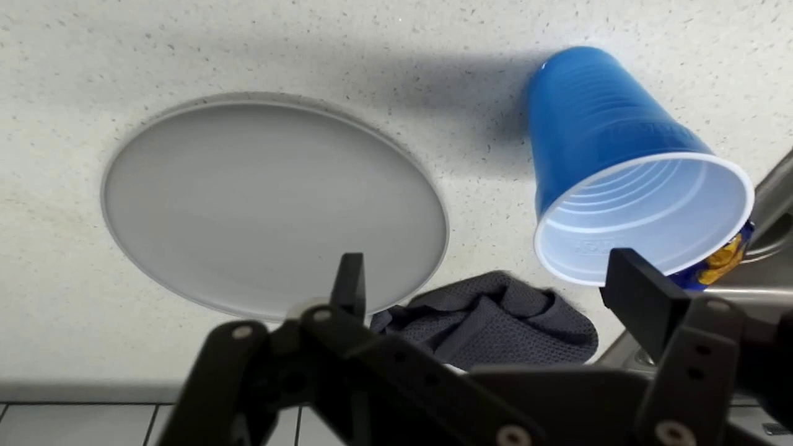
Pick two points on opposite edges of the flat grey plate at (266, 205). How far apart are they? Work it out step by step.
Real span: about 26.4 cm
Edge pixels: (101, 207), (445, 207)
Apparent span = 445 - 101 = 344 px
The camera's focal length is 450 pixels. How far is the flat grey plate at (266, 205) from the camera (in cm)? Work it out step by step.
Depth = focal length * real span / apparent span = 450 * 26.4 / 344 = 34.5 cm
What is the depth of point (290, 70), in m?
0.273
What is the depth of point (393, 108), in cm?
29.1
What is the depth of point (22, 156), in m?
0.325
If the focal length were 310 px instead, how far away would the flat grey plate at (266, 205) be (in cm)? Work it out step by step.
Depth = focal length * real span / apparent span = 310 * 26.4 / 344 = 23.8 cm
